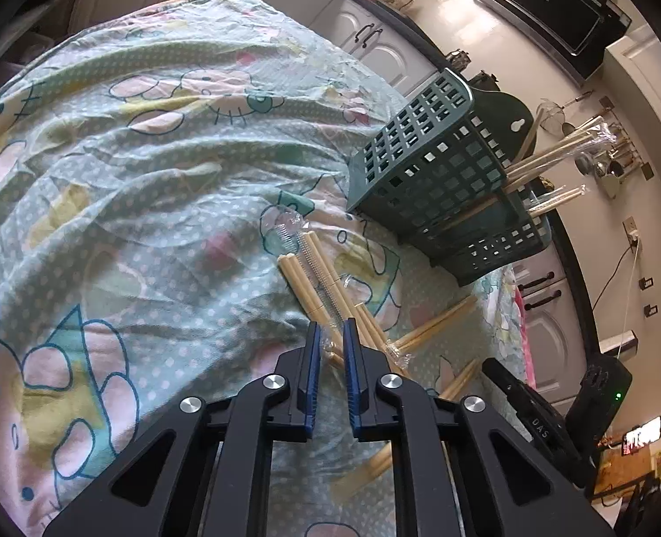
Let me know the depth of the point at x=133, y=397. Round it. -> 7 cm.
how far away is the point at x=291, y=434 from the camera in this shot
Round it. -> 7 cm.
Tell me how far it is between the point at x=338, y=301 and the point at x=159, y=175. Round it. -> 11 cm.
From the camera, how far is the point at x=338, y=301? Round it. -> 15 cm.
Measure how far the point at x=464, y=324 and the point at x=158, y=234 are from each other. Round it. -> 27 cm.
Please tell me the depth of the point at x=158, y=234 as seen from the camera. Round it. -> 10 cm.
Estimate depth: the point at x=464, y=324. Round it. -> 24 cm.
